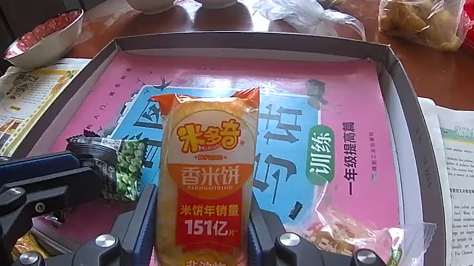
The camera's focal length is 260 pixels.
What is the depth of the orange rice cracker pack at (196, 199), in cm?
10.1
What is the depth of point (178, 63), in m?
0.27
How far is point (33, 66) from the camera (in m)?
0.37
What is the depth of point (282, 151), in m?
0.17
